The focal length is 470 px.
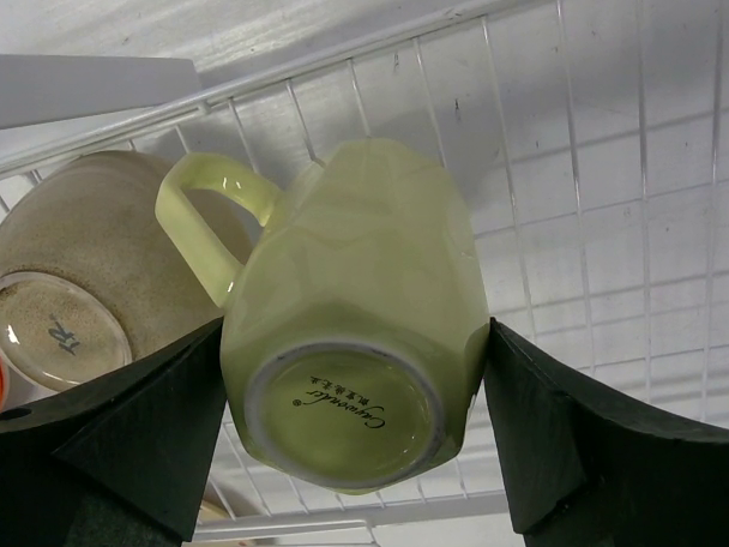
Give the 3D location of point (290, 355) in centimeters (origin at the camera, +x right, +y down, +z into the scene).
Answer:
(-1.6, 1.8, 10.3)

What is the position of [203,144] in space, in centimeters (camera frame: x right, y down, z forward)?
(-8.5, -6.8, 24.9)

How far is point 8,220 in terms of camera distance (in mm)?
183

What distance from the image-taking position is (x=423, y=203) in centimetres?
13.5

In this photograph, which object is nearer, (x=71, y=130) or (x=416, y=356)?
(x=416, y=356)

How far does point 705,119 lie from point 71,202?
0.277m

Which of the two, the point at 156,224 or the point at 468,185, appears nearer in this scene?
the point at 156,224

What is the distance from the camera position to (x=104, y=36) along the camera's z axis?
0.760 ft

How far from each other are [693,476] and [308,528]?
29.4 cm

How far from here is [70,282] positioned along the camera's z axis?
167 mm

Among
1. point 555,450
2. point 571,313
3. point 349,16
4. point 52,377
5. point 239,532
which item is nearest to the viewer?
point 555,450

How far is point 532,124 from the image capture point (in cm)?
22.6

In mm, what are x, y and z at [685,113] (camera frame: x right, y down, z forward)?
(150, -75, 215)

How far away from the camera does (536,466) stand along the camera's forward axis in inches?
3.87

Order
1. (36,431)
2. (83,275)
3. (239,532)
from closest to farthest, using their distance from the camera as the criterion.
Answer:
(36,431)
(83,275)
(239,532)

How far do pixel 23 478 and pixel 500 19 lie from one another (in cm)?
22.8

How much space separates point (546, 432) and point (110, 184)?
0.180 metres

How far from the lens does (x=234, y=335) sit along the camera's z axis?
11.0 centimetres

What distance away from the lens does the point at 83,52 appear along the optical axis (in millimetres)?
236

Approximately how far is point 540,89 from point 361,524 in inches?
10.51

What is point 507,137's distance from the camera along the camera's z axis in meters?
0.230

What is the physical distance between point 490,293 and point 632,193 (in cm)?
8.9

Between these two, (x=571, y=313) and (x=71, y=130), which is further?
(x=571, y=313)
